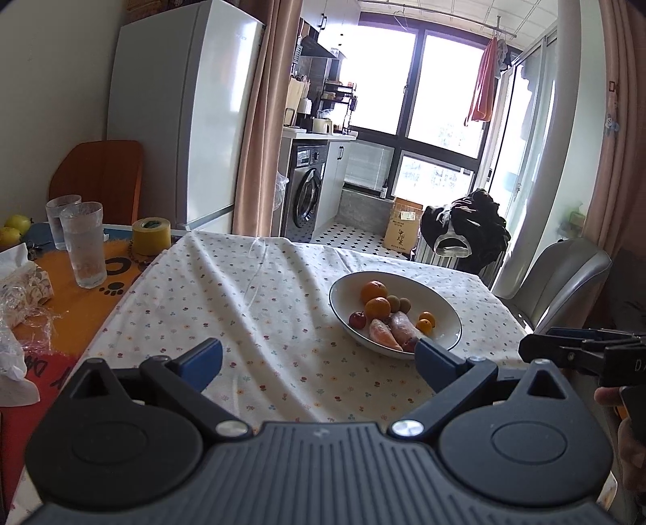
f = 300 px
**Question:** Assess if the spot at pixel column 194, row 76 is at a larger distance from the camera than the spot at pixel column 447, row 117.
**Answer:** No

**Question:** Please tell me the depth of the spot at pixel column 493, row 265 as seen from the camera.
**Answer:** 1.30 meters

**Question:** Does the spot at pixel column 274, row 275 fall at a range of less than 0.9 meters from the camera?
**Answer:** Yes

